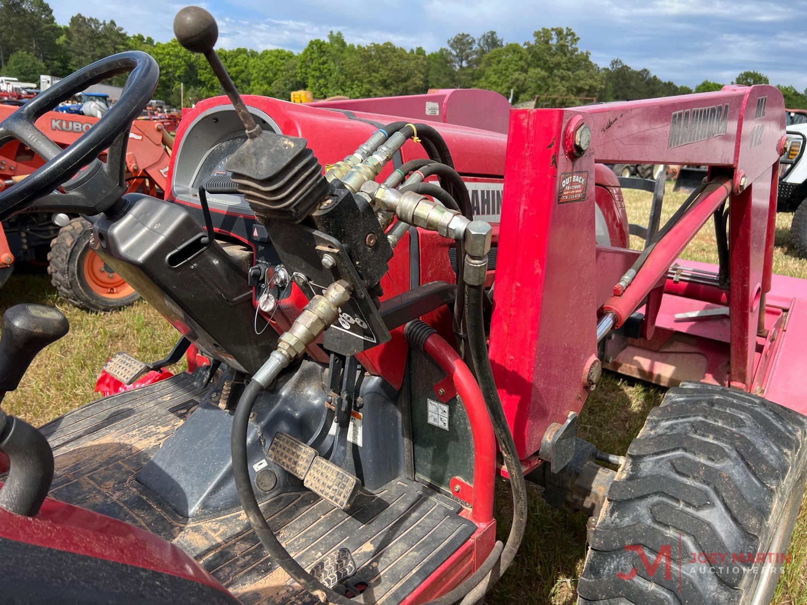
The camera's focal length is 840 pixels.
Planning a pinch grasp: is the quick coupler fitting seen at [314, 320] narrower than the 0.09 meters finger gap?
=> yes
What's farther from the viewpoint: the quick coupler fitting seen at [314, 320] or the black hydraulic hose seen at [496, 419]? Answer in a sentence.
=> The farther one is the black hydraulic hose.
